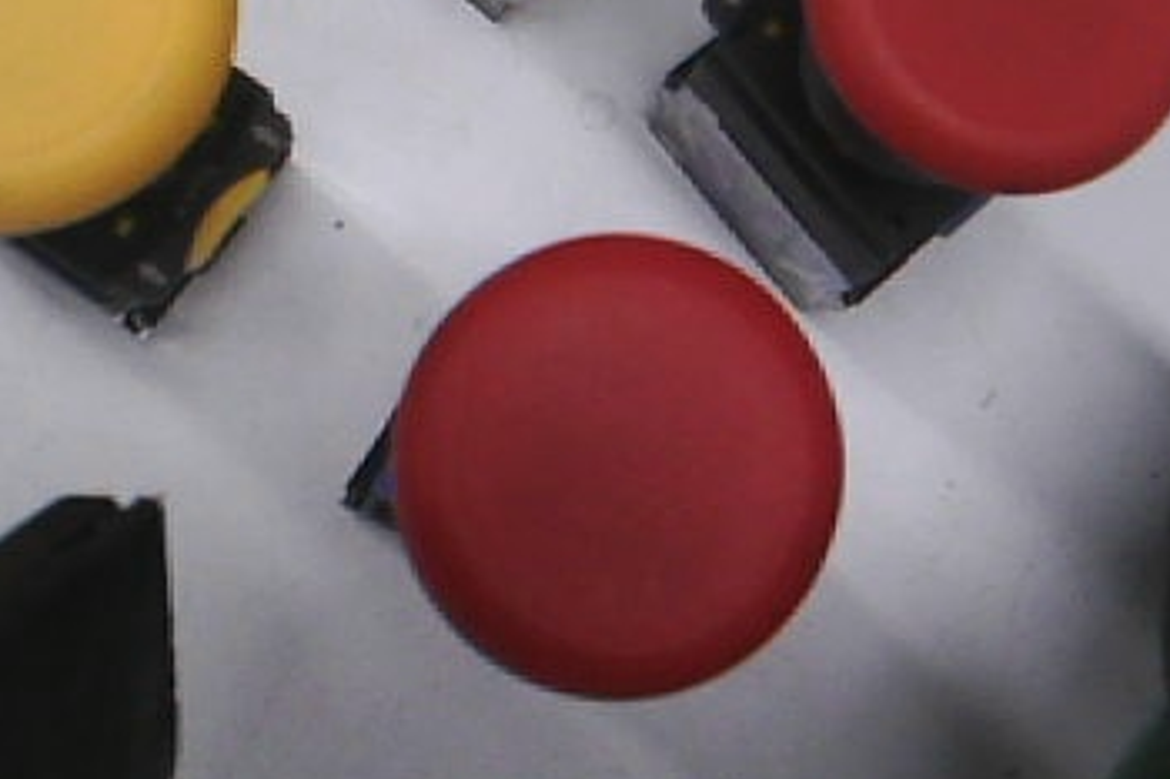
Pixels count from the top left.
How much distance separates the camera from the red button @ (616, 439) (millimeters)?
135

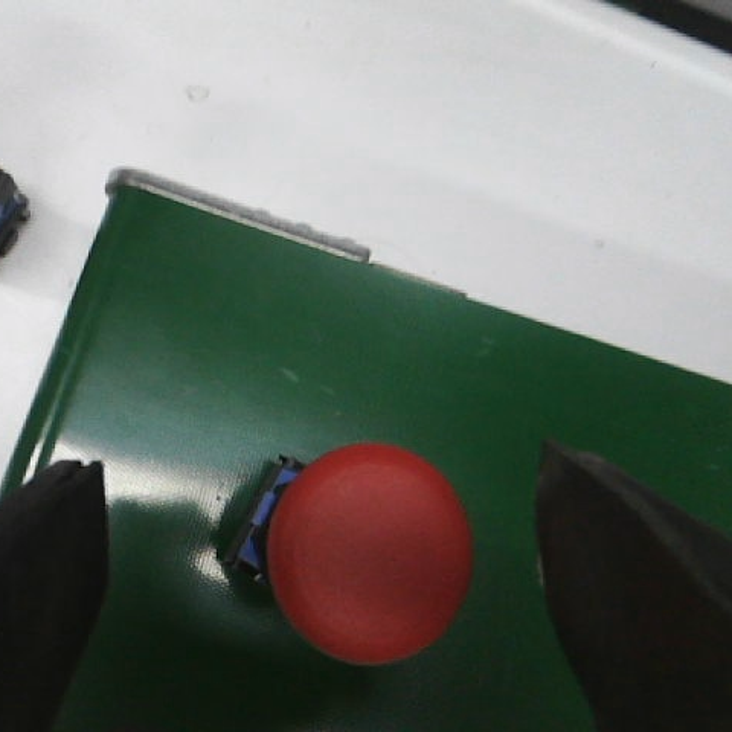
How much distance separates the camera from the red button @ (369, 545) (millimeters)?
138

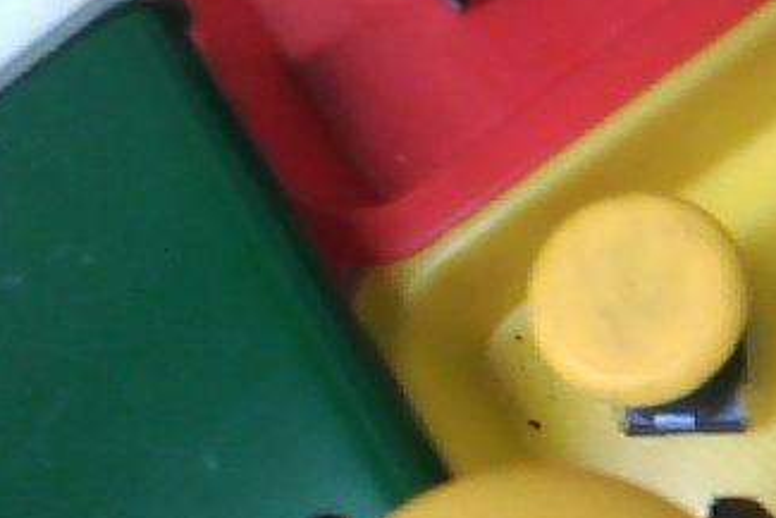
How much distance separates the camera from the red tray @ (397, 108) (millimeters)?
304

